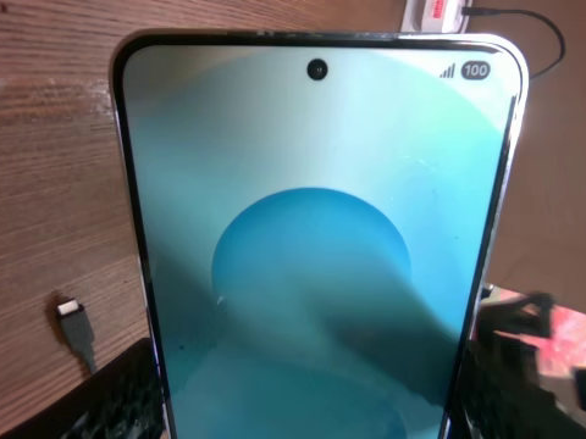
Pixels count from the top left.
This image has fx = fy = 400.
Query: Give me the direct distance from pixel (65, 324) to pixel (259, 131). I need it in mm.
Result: I'd say 173 mm.
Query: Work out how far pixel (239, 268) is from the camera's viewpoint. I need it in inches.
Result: Pixel (239, 268) sits about 3.0 in away.
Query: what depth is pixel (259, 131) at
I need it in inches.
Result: Maybe 2.7 in.
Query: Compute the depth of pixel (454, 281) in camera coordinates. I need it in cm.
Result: The camera is 7.8 cm from pixel (454, 281).
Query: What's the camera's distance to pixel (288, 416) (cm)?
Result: It's roughly 9.0 cm from the lens.
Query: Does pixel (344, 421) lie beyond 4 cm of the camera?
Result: yep
